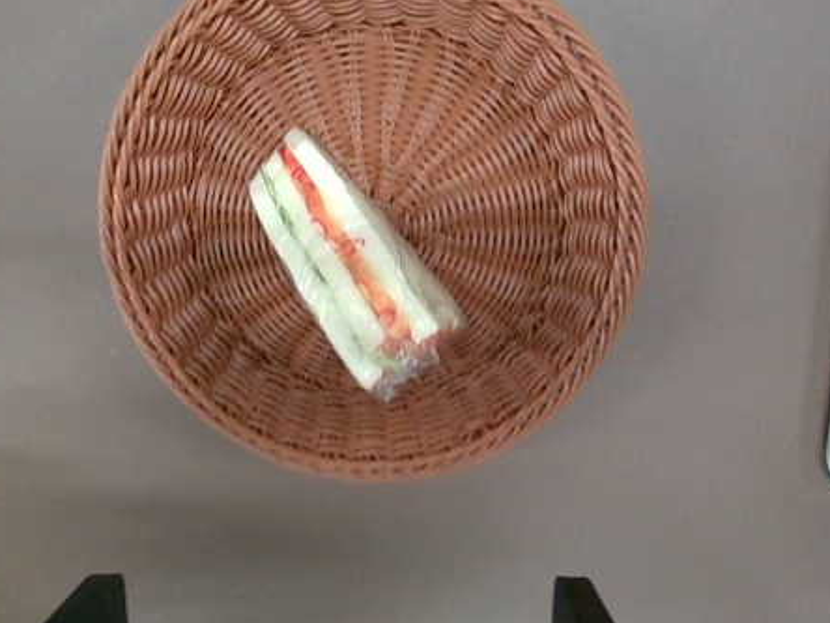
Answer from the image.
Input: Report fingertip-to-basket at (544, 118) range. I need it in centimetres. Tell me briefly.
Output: Approximately 31.4 cm.
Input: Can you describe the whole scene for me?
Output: I'm looking down at a plain grey surface with a round, reddish-brown woven basket on it. Inside the basket is a wrapped sandwich with white bread and red and green fillings. Two dark gripper tips show at the bottom edge of the view.
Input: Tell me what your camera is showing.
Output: A plastic-wrapped sandwich is lying in a round brown wicker basket on a grey surface.
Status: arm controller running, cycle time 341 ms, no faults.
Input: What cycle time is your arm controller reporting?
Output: The arm controller's cycle time is 341 ms.
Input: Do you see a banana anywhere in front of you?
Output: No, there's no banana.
